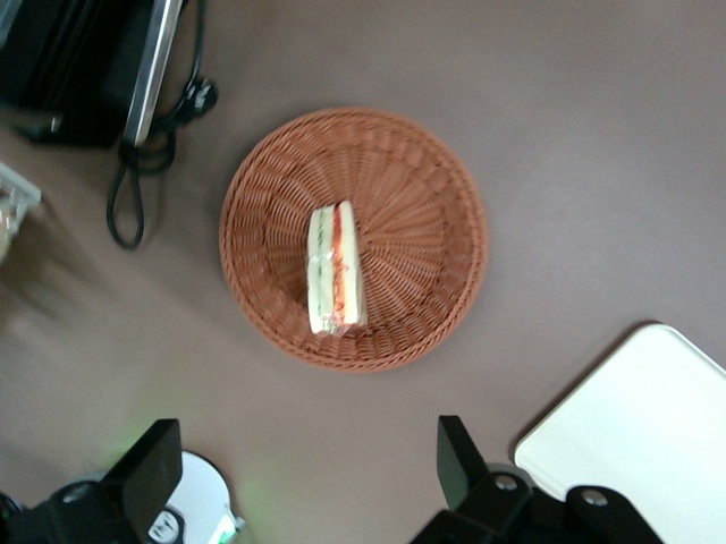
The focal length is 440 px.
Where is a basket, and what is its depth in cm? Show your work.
Position in the image: (420, 227)
Opposite edges: (257, 143), (449, 335)
Apparent size = √((449 − 257)² + (335 − 143)²) = 272 px
Actual size ≈ 29.8 cm
Distance = focal length × actual size / apparent size = 440 × 29.8 / 272 = 48.2 cm
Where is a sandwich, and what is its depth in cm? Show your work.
Position in the image: (336, 269)
Opposite edges: (306, 272), (360, 265)
Apparent size = √((360 − 306)² + (272 − 265)²) = 54 px
Actual size ≈ 5.7 cm
Distance = focal length × actual size / apparent size = 440 × 5.7 / 54 = 46.4 cm
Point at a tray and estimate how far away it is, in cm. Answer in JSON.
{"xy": [634, 442], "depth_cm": 56.9}
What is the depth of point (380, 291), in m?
0.533
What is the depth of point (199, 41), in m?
0.490
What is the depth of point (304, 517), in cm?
63.6
